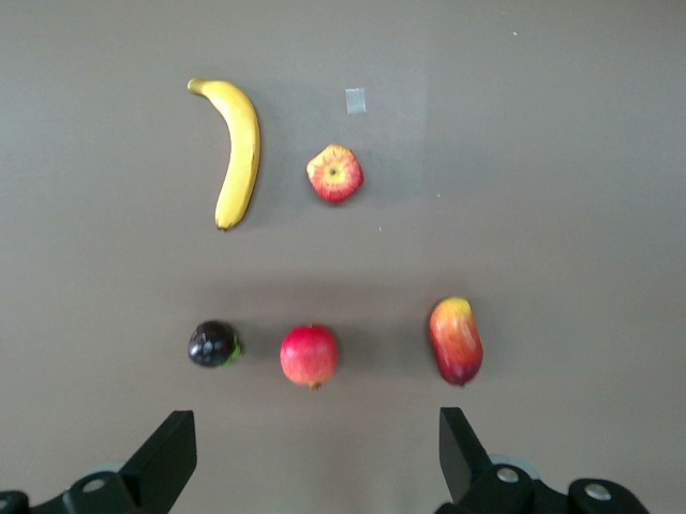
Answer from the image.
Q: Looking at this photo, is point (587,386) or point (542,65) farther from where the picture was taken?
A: point (587,386)
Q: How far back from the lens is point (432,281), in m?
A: about 0.575 meters
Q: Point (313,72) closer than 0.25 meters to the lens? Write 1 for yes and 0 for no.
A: 0
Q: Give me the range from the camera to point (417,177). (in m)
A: about 0.549 meters
